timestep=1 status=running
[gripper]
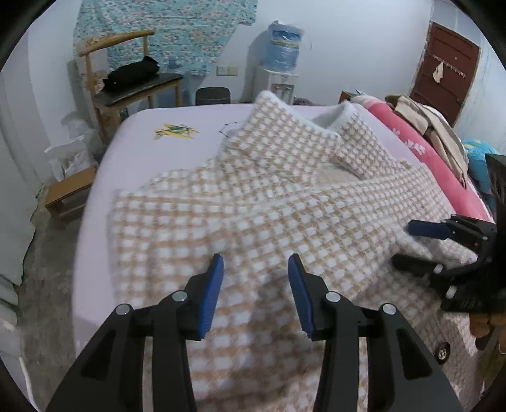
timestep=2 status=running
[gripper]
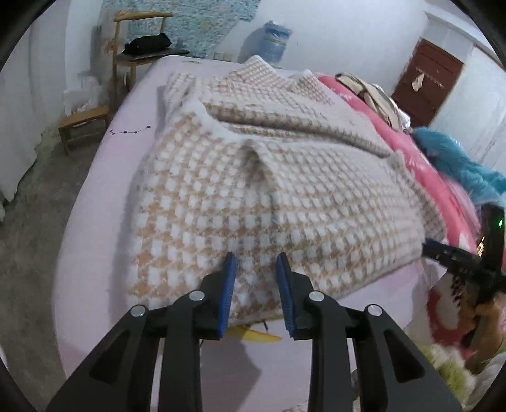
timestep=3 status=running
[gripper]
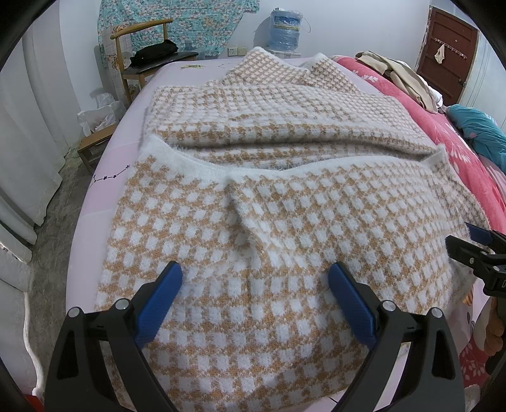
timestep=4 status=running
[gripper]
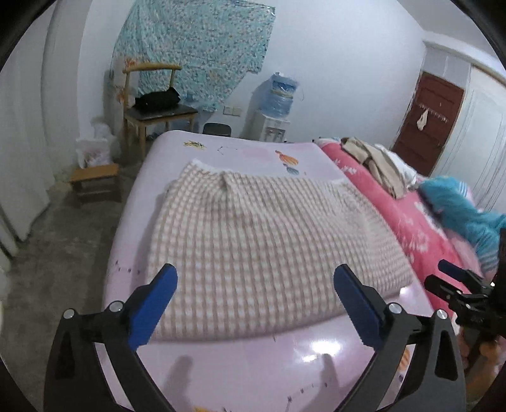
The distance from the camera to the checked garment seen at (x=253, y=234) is 0.250 m.
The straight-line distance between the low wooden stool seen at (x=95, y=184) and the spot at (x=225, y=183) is 0.990 m.
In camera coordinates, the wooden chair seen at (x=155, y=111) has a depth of 0.931 m.
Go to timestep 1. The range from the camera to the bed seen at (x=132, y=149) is 0.223 m.
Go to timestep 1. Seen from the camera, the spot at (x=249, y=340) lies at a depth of 0.112 m.
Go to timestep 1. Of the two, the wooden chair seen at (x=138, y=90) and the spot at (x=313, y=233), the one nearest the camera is the spot at (x=313, y=233).
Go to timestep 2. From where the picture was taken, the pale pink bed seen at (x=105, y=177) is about 0.141 m away.
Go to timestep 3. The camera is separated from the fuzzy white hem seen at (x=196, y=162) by 0.144 m.
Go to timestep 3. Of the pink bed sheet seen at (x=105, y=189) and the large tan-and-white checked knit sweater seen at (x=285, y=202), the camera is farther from the pink bed sheet.
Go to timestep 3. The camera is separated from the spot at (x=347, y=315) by 0.077 m.
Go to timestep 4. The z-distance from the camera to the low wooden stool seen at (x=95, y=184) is 0.822 m.
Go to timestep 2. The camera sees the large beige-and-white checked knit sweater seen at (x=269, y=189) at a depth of 0.152 m.
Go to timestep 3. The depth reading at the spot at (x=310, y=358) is 0.080 m.
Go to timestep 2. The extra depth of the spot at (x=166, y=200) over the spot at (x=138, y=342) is 0.073 m.
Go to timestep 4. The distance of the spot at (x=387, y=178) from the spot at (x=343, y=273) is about 0.666 m.
